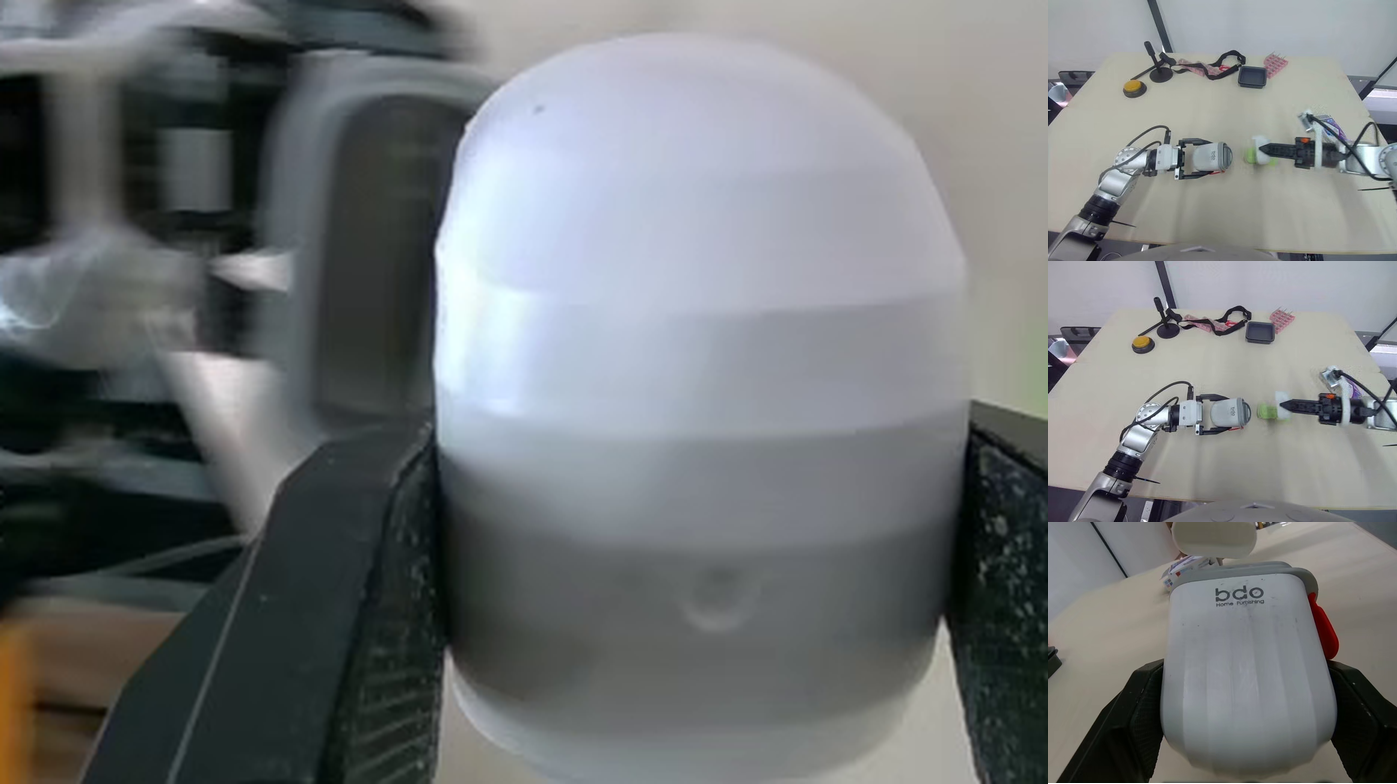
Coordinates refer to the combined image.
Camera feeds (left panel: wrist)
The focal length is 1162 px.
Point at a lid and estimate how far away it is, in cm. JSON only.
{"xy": [700, 439], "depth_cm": 7.9}
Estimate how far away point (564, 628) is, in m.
0.085
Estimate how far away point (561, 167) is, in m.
0.084
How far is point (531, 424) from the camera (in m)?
0.082
